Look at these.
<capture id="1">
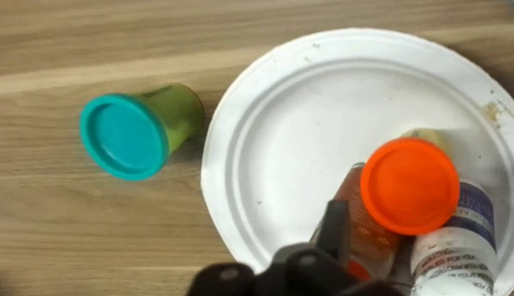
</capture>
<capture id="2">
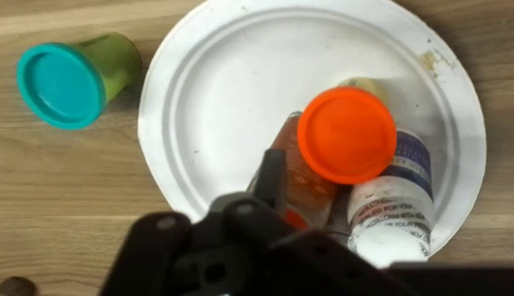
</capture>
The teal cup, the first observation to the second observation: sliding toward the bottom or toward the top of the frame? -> toward the top
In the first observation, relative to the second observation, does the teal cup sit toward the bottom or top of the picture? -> bottom
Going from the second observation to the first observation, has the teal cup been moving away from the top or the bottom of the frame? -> the top
